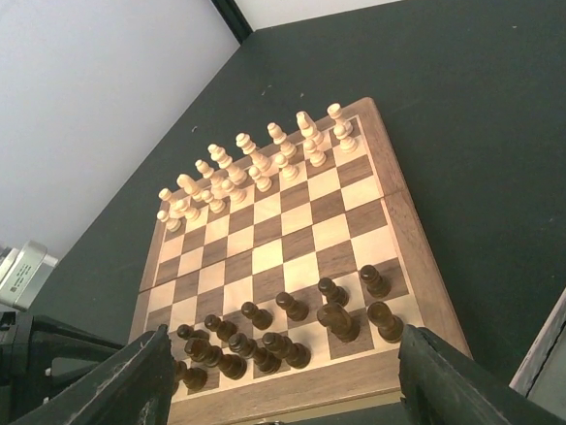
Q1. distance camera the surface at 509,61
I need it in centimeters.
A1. Approx. 36.1 cm

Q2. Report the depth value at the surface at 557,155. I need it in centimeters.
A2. Approx. 28.1 cm

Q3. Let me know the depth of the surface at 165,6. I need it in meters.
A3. Approx. 0.708 m

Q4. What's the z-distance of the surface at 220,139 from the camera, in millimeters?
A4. Approx. 563 mm

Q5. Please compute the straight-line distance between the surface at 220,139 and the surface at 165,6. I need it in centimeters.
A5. Approx. 34.0 cm

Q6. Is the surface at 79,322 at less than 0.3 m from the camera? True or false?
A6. False

